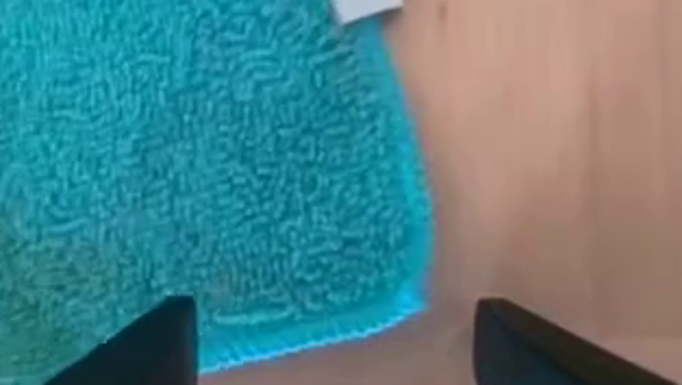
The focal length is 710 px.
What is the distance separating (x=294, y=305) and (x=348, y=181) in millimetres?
22

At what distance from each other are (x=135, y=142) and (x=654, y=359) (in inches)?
3.49

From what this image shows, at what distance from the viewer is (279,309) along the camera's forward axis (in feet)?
0.371

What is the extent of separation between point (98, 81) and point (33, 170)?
21mm

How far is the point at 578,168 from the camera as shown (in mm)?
109

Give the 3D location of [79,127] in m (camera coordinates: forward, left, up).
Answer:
(0.124, 0.048, 0.012)

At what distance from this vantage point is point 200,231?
4.62 inches

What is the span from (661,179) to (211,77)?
71mm

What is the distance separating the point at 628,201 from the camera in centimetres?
10.7

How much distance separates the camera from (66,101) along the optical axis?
125 millimetres

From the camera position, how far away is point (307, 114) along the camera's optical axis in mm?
115

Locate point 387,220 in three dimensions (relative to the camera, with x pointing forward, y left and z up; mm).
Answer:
(112, -7, -5)

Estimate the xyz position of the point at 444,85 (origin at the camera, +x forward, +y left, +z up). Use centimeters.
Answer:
(11.4, -1.6, 1.6)

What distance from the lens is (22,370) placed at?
0.122 metres

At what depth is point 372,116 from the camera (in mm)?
113

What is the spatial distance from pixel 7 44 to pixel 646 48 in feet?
0.357

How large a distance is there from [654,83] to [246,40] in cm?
6.3

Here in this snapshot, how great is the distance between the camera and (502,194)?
0.110 metres
